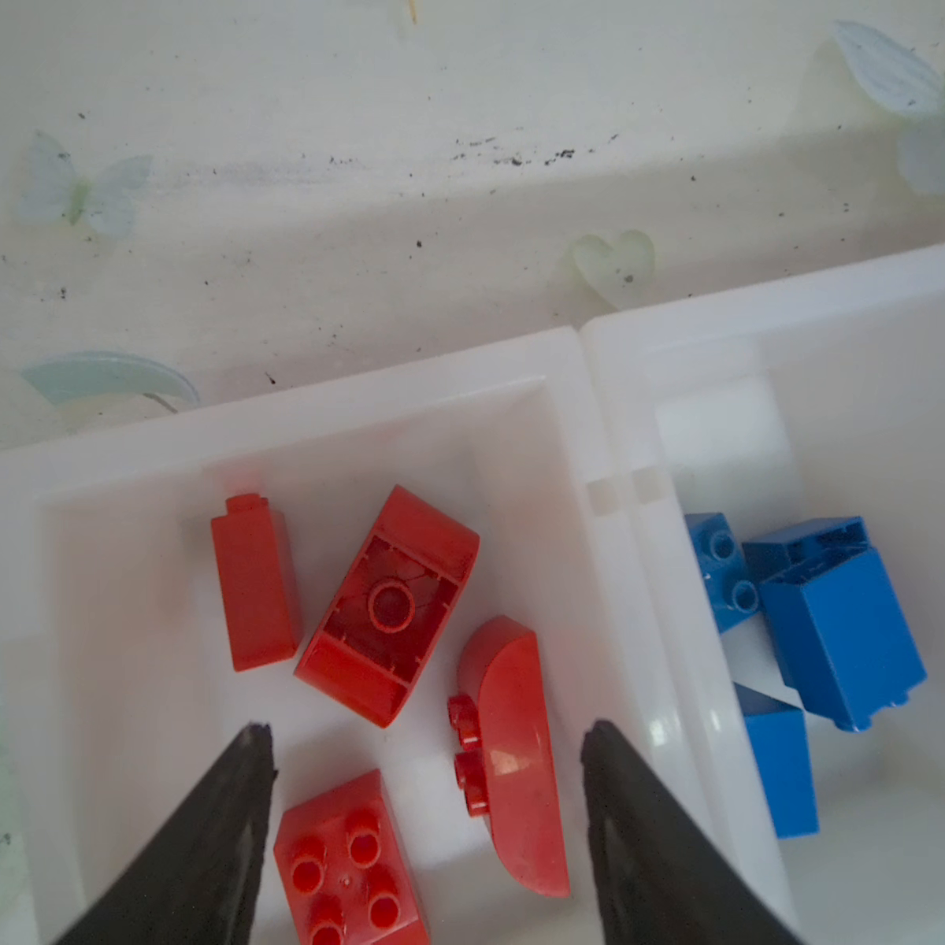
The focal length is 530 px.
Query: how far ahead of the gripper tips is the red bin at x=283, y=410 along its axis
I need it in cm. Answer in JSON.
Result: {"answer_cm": 3.7}
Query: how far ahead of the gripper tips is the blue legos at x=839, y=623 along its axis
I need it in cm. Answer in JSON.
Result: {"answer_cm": 5.3}
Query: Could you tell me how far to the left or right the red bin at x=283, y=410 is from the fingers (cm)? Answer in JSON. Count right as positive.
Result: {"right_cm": -3.0}
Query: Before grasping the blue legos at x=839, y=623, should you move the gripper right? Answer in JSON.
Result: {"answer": true}
